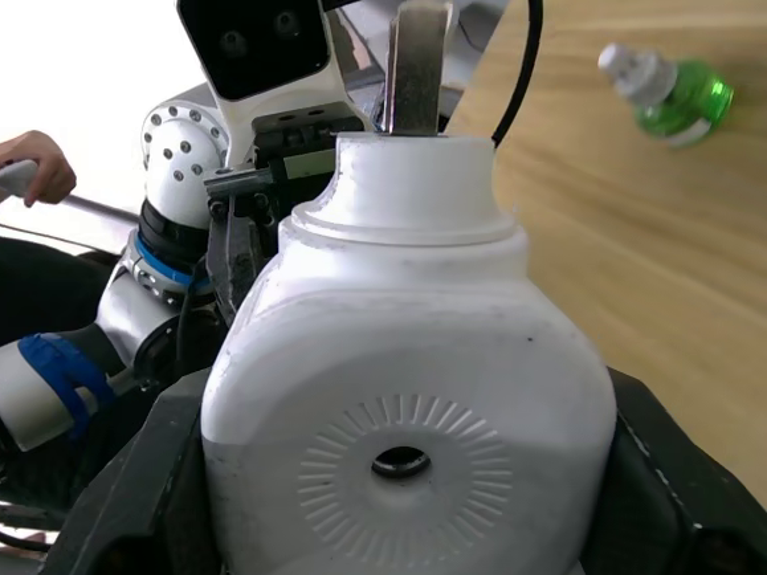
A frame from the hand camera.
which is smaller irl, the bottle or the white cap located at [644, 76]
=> the white cap
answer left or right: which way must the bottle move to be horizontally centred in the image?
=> left
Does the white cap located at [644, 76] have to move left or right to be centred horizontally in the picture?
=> left
